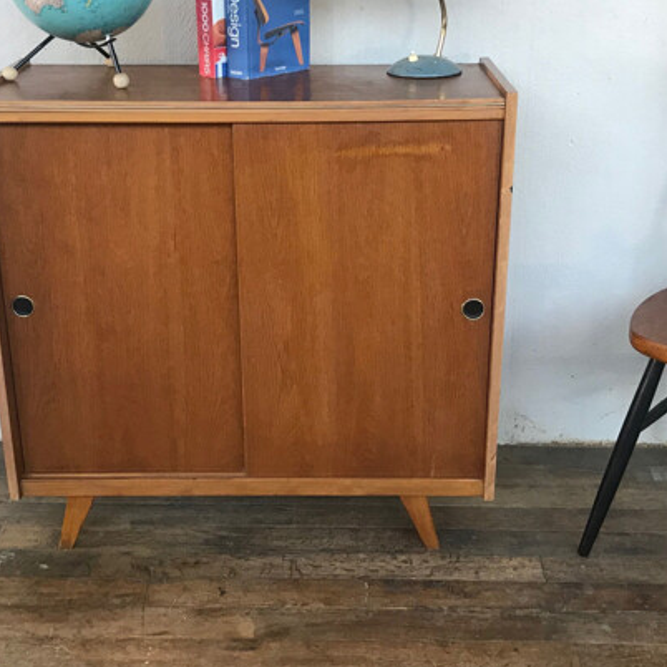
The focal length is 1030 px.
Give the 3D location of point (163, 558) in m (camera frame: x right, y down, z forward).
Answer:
(-0.37, 0.48, 2.24)

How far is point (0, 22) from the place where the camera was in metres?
2.32

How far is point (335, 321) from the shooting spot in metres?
2.04

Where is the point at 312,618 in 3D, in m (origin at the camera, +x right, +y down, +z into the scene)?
(-0.04, 0.56, 2.05)

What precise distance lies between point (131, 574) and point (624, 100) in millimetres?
1529

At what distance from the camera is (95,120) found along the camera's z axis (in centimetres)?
189

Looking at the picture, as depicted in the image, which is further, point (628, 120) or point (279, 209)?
point (628, 120)

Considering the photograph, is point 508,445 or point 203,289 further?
point 508,445

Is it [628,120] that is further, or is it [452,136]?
[628,120]

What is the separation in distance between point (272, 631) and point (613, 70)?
1.44 meters

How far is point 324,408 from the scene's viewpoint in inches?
83.1

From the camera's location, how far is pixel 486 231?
1974 mm

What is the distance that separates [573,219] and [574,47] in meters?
0.41

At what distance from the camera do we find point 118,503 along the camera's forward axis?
2440 mm

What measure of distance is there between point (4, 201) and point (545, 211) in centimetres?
124

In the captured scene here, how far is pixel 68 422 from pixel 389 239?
2.51 ft

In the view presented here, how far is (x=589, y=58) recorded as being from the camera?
2.35 metres

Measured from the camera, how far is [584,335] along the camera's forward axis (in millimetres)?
2581

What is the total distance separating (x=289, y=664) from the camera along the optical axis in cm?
193

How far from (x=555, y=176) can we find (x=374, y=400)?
753 millimetres

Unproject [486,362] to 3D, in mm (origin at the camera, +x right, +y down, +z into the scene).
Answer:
(308, 58, 2075)
